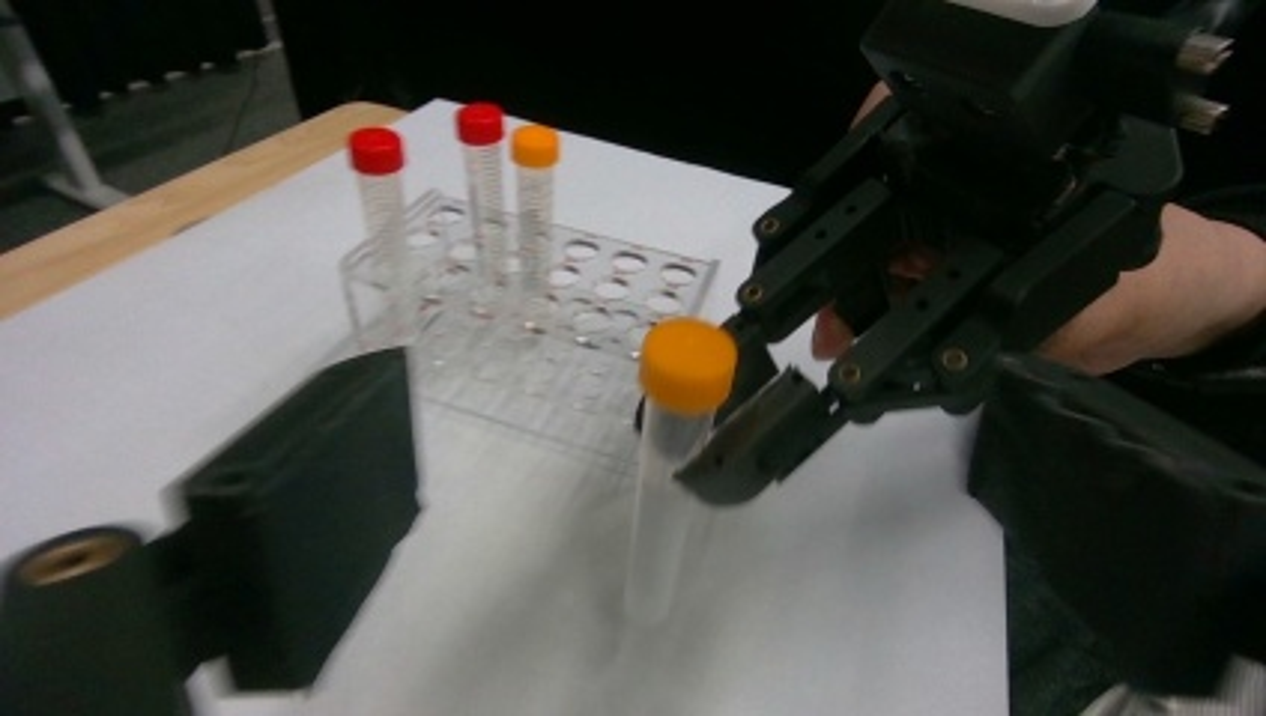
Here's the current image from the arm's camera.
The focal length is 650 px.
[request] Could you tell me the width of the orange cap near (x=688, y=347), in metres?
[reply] 0.019 metres
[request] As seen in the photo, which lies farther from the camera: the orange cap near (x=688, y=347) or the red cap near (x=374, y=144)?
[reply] the red cap
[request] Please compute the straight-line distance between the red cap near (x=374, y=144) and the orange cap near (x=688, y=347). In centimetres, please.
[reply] 17.5 centimetres
